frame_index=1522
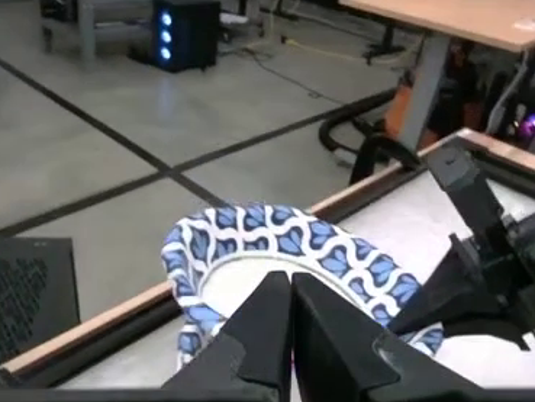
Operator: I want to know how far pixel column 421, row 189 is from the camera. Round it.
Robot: Around 0.7 metres.
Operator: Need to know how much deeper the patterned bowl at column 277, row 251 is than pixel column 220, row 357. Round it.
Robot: Around 0.3 metres.
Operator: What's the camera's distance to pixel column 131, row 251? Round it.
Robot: Around 1.7 metres.
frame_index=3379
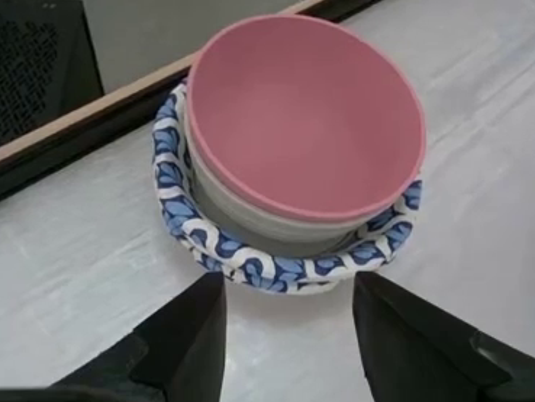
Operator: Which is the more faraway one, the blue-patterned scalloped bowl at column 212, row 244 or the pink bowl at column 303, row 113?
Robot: The pink bowl.
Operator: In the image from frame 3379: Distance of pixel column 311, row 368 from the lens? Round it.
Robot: Around 0.3 metres.
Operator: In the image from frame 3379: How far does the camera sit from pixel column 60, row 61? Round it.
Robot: Around 0.7 metres.
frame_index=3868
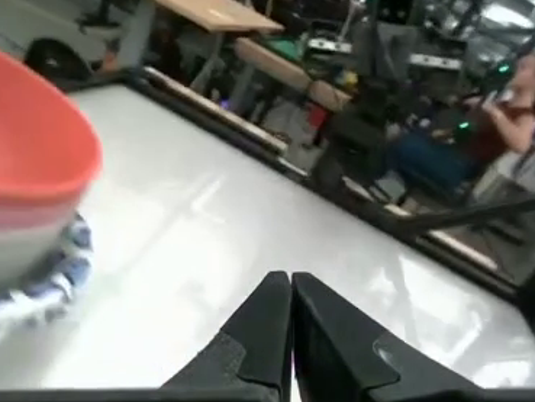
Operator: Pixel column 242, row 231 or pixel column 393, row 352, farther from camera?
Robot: Pixel column 242, row 231.
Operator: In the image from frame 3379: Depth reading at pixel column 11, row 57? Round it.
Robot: Around 0.7 metres.
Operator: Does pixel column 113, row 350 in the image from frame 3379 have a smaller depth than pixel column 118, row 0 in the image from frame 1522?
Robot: Yes.
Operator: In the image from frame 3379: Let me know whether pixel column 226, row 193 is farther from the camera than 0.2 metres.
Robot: Yes.
